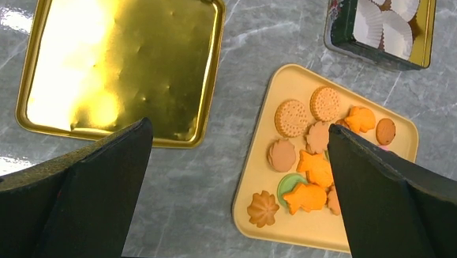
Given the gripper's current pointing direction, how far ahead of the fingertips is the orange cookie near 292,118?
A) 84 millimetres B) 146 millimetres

B

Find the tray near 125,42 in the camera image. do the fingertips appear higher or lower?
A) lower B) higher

A

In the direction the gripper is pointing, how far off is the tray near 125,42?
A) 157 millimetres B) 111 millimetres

A

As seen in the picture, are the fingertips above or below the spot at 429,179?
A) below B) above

B

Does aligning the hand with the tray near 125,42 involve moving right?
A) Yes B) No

B

